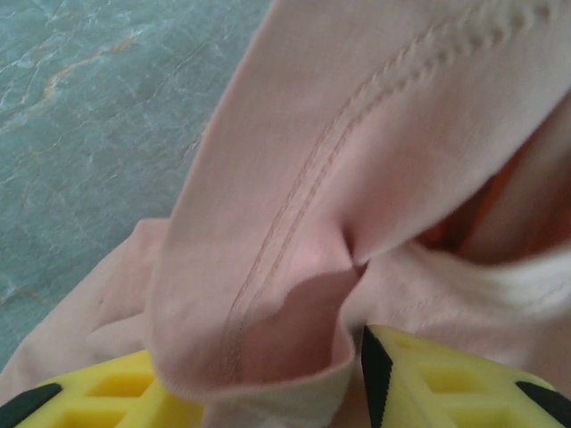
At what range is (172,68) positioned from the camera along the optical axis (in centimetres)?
27.0

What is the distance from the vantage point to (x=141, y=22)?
279 millimetres

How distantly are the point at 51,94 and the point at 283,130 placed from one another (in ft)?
0.822

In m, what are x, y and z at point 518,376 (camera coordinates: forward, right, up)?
(0.063, 0.043, -0.029)

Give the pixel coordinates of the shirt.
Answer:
[294,251]

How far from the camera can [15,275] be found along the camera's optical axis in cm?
20.2

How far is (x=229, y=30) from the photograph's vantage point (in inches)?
11.57

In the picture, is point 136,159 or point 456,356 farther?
point 136,159

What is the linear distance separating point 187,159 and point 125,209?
54 millimetres

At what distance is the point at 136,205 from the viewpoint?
9.02 inches

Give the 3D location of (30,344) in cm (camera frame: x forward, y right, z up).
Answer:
(17.9, -12.9, -6.7)

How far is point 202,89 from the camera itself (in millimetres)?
269

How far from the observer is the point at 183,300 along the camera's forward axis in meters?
0.068

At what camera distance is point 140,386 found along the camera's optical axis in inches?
2.60

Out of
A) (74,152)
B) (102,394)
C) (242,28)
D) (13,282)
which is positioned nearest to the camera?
(102,394)

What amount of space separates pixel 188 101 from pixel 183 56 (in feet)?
0.139

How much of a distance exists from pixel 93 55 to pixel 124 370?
10.58 inches
